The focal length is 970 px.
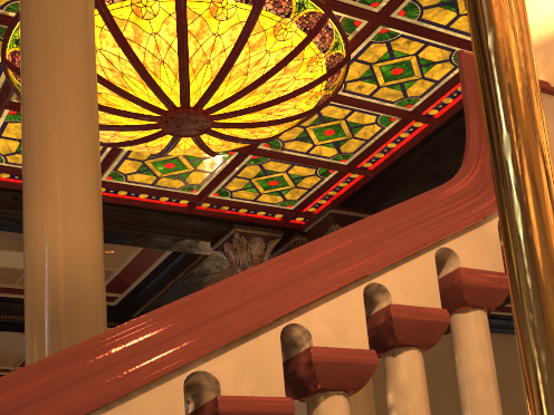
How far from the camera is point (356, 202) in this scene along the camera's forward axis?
11890 millimetres

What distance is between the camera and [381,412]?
50.6 feet

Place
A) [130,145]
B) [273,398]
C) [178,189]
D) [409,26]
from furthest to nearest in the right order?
[178,189]
[130,145]
[409,26]
[273,398]

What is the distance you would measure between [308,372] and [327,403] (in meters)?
0.05

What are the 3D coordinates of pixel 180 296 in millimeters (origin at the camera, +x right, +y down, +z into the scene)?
(-1317, 1249, 13756)

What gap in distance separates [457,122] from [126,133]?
344 cm

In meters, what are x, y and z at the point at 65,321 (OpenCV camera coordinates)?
(-0.91, 0.50, 4.34)

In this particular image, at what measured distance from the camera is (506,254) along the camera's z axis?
742 mm

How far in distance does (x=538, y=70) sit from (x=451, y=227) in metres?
0.43

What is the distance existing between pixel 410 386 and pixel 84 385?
45 centimetres

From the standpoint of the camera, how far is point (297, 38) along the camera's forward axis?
8394 mm

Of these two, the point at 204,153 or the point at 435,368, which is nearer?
the point at 204,153

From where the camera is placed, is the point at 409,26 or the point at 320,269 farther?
the point at 409,26

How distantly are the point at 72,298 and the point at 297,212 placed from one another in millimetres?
7791

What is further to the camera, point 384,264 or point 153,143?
point 153,143

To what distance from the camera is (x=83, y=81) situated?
490cm

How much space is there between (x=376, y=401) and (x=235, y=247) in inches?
198

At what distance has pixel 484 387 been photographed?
1338 millimetres

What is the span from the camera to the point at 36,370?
1.07 metres

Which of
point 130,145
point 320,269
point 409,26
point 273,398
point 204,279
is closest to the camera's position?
point 273,398

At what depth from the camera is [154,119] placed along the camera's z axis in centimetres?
878

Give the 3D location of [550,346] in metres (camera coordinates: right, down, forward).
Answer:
(0.20, 0.10, 0.69)

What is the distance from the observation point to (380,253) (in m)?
1.32
